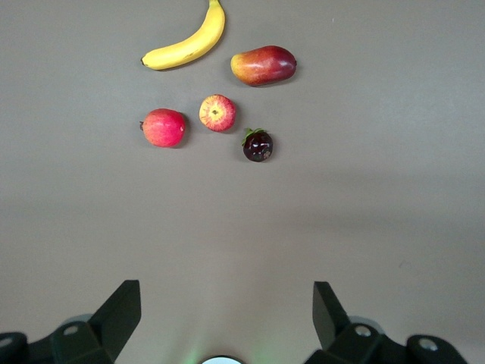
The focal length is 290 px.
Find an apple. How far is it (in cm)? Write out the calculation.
Position in the image: (218, 113)
Edges: (202, 103), (233, 123)
Size in pixels = sqrt((233 - 202)**2 + (123 - 103)**2) = 37 px
Actual size ~ 6.7 cm
Distance = focal length * actual size / size in pixels = 290 * 6.7 / 37 = 52.5 cm
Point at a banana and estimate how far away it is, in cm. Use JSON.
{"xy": [186, 43], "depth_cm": 55.0}
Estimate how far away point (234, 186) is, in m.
0.634
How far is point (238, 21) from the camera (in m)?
0.572
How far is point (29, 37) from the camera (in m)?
0.600
